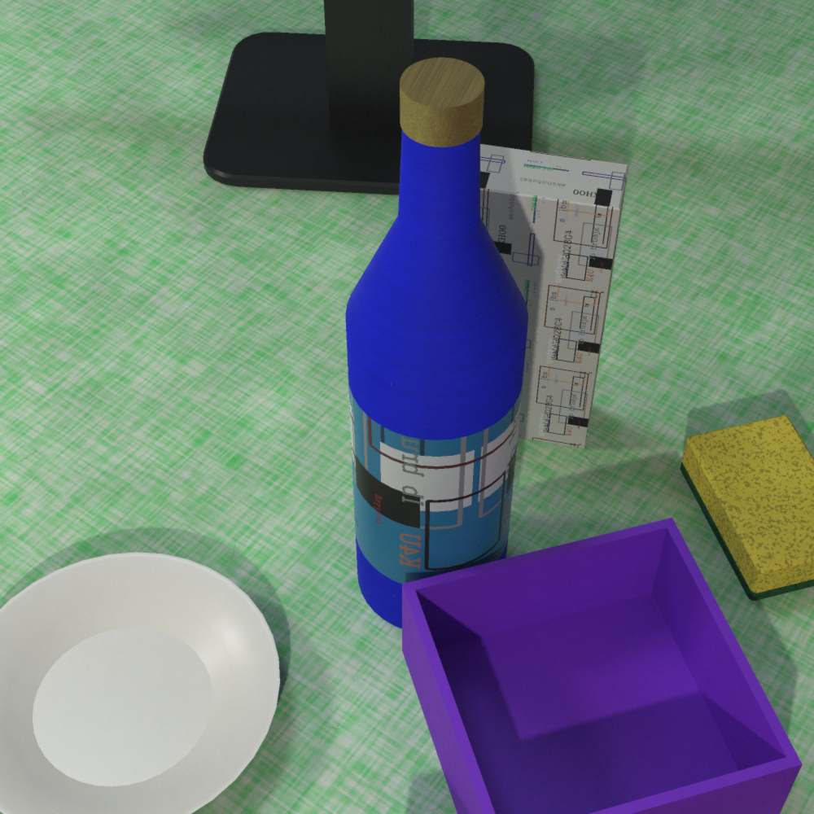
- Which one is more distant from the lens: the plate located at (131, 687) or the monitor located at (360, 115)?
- The monitor
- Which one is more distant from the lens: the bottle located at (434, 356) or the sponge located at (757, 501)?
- The sponge
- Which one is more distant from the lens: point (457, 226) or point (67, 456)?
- Point (67, 456)
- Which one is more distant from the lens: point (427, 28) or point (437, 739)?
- Point (427, 28)
